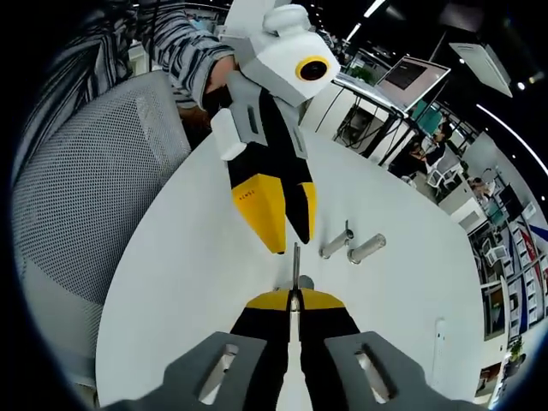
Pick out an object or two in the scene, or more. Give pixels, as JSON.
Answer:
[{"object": "cotter pin", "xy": [295, 264]}, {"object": "grey mesh chair", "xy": [93, 197]}]

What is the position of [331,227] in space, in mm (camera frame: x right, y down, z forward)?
(75, 29, 282)

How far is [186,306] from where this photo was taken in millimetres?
152

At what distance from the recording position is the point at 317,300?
3.57 inches

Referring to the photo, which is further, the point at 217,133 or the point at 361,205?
the point at 361,205

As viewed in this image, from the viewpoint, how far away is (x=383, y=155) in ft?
5.865

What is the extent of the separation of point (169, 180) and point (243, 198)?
0.643 feet

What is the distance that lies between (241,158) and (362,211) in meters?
0.291

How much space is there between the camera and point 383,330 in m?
0.201

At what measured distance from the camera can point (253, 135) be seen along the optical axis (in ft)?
0.349

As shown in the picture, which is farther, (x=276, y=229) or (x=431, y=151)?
(x=431, y=151)

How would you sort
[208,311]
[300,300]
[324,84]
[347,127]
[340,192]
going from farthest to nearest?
1. [347,127]
2. [340,192]
3. [208,311]
4. [324,84]
5. [300,300]

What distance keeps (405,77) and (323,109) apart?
143.0cm

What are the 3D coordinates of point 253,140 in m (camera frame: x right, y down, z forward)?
(-0.019, -0.042, 0.105)

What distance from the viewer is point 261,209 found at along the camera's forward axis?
4.15 inches

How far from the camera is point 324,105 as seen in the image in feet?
5.469

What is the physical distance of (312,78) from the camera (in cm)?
11.7

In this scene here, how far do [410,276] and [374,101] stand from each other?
457 millimetres
